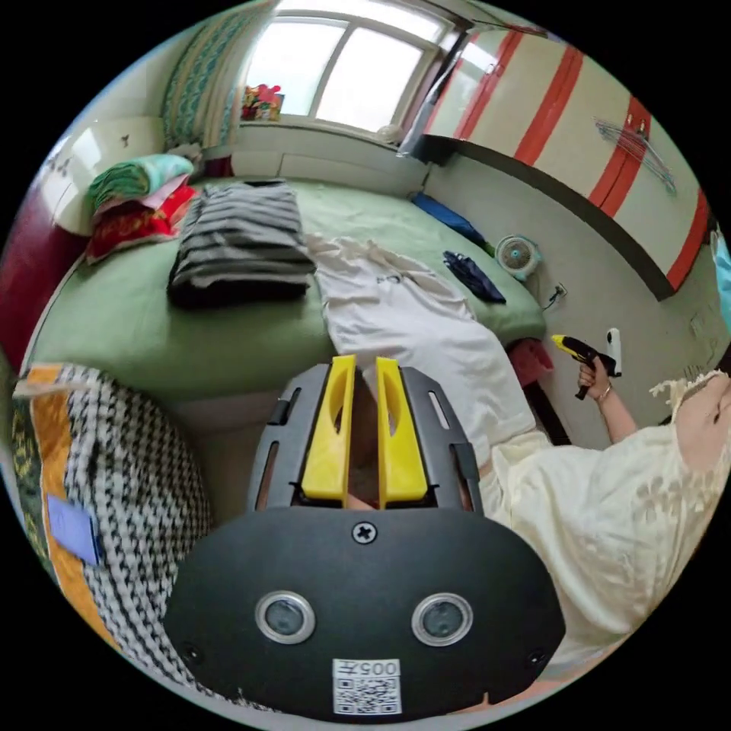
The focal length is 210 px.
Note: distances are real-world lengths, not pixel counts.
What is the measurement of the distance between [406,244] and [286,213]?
643 millimetres

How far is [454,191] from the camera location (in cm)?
141.3

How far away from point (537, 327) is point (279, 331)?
50.22 inches

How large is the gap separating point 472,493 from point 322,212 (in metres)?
1.192

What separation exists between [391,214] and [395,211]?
0.440 feet

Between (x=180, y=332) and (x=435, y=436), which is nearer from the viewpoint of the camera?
(x=435, y=436)

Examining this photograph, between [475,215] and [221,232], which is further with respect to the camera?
[475,215]

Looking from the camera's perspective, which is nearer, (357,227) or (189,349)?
(189,349)

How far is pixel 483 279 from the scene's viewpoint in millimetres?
805

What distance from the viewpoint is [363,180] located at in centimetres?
142.4

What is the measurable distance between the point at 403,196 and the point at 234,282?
2.115 m

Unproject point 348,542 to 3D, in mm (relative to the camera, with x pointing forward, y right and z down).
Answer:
(44, -5, 43)

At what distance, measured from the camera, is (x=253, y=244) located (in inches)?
13.01

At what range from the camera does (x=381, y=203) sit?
1286mm

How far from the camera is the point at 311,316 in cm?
43.0

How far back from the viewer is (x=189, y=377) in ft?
1.006

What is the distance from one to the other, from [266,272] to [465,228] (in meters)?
1.622

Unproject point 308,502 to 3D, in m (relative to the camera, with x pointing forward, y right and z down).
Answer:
(0.062, -0.020, 0.044)

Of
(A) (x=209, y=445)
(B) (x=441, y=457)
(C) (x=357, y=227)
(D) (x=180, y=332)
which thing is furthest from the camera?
(C) (x=357, y=227)

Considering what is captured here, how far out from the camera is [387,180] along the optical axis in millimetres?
1460

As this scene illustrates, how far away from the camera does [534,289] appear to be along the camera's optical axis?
3.714ft

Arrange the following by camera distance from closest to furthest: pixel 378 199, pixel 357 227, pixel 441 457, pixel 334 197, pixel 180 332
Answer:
pixel 441 457 < pixel 180 332 < pixel 357 227 < pixel 334 197 < pixel 378 199

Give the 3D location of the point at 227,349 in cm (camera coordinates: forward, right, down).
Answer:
(34.1, -25.6, -4.2)
